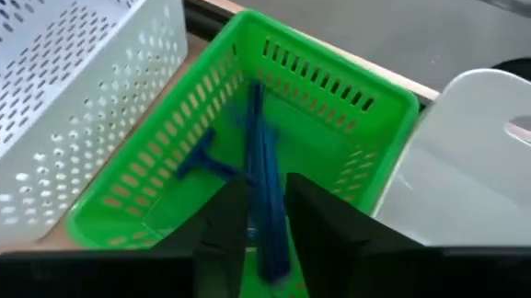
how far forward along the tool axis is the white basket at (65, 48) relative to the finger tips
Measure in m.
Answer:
0.145 meters
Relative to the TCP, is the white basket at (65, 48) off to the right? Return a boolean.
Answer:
False
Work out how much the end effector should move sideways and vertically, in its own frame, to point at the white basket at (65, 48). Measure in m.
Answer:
Left: 0.149 meters; up: 0.036 meters
